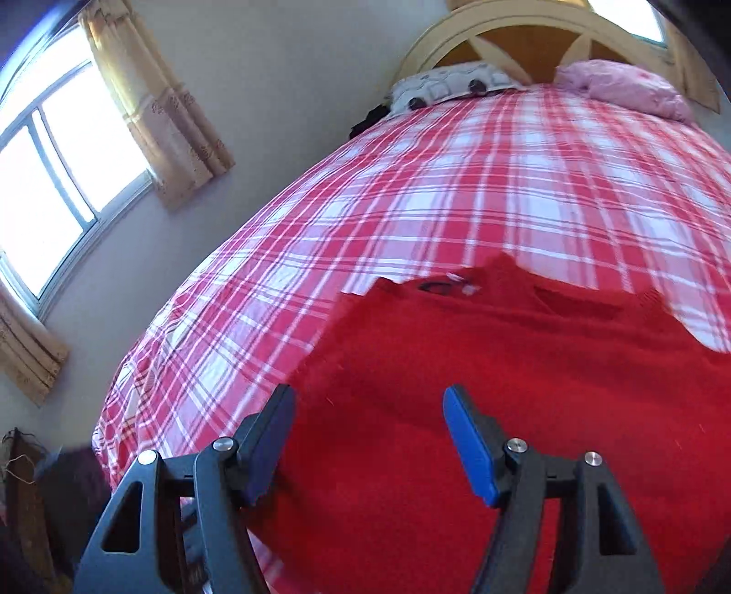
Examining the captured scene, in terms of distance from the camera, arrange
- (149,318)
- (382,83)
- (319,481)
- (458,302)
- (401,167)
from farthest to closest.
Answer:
(382,83)
(149,318)
(401,167)
(458,302)
(319,481)

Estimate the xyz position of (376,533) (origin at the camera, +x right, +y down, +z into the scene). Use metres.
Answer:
(0.005, 0.126, 0.126)

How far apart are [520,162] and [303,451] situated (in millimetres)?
481

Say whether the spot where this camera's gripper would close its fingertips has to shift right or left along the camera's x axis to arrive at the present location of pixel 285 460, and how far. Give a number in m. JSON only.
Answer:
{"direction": "left", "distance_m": 0.058}

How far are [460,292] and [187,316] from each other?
449 mm

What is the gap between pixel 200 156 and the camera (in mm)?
998

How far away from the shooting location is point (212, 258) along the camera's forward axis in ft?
1.887

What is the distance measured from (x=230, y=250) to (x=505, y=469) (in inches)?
24.18

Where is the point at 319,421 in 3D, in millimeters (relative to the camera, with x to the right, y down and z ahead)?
(-33, 72, 180)

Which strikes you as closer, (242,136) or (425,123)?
(425,123)

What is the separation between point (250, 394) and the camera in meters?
0.258

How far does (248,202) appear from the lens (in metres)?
1.355

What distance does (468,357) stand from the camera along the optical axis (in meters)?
0.183

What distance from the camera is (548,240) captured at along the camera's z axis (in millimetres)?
238

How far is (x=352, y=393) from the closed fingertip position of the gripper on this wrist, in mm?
62

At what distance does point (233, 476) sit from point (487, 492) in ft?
0.232

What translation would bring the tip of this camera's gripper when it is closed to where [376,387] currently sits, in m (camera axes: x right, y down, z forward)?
(0.005, 0.012, 0.056)

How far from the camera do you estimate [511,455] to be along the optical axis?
66 mm

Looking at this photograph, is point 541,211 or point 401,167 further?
point 401,167

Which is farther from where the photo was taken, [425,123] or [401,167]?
[425,123]

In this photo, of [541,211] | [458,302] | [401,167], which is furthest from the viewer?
[401,167]

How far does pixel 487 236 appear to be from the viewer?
27.2 cm

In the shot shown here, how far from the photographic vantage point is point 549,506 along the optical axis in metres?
0.103

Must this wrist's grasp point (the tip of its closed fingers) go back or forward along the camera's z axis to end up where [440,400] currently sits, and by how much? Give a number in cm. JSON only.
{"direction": "forward", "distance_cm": 3.8}

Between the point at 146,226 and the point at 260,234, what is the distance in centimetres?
100.2

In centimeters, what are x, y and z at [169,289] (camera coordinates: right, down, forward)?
(-99.5, -12.5, 114.7)

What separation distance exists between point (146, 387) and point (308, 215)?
41.9cm
